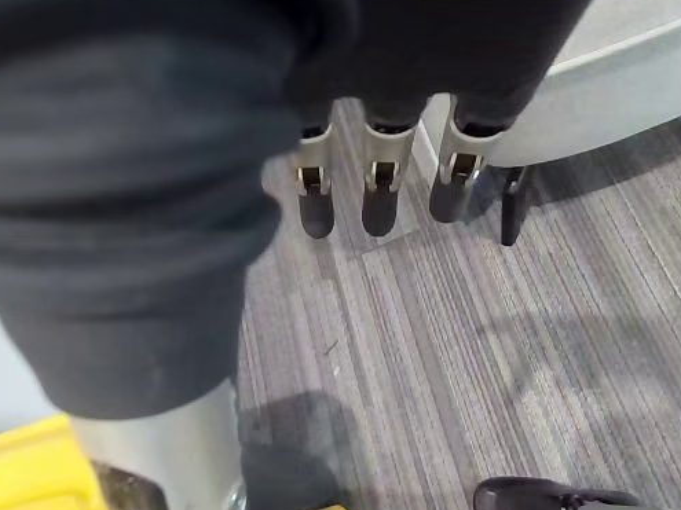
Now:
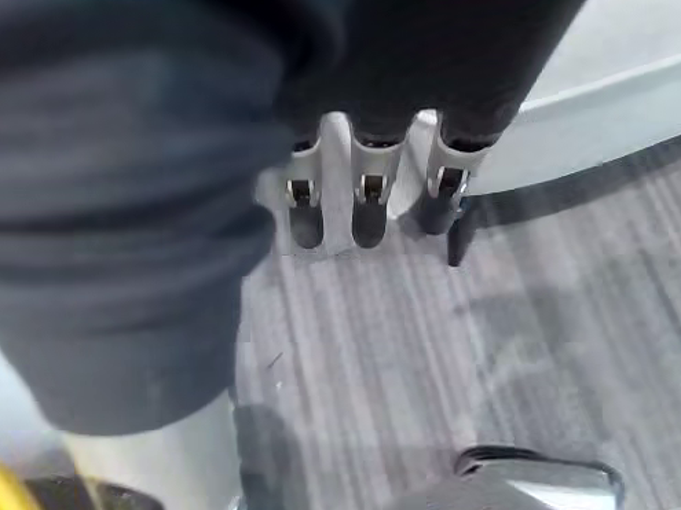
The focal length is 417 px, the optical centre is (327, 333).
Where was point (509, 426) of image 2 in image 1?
[578, 401]
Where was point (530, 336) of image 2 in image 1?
[592, 308]
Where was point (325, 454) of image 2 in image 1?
[385, 436]
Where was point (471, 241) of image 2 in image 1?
[524, 219]
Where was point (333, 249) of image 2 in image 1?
[384, 239]
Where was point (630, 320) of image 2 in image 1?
out of view
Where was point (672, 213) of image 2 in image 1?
out of view
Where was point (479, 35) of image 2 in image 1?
on the gripper
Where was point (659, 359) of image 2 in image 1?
out of view
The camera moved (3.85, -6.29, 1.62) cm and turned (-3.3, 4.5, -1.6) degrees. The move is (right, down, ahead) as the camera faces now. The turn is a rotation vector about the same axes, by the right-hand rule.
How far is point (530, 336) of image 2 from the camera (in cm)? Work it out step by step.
Match in image 1: (592, 308)
Lens distortion: small
With the camera's turn undone = (592, 308) rotated by (3.3, -4.5, 1.6) degrees = (550, 292)
Disparity in y = 292 − 336 = -44 px
Pixels from centre = 292 − 333 = -41 px
Depth = (focal length × move down − pixels from centre × move ahead) ÷ disparity = (417 × (-6.29) − (-41) × 1.62) ÷ (-44) = (-2622.93 − (-66.42)) ÷ (-44) = -2556.51 ÷ (-44) = 58.1 cm
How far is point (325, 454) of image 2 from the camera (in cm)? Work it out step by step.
Match in image 1: (385, 436)
Lens distortion: small
With the camera's turn undone = (385, 436) rotated by (3.3, -4.5, 1.6) degrees = (349, 411)
Disparity in y = 411 − 454 = -43 px
Pixels from centre = 411 − 333 = 78 px
Depth = (focal length × move down − pixels from centre × move ahead) ÷ disparity = (417 × (-6.29) − 78 × 1.62) ÷ (-43) = (-2622.93 − 126.36) ÷ (-43) = -2749.29 ÷ (-43) = 63.9 cm
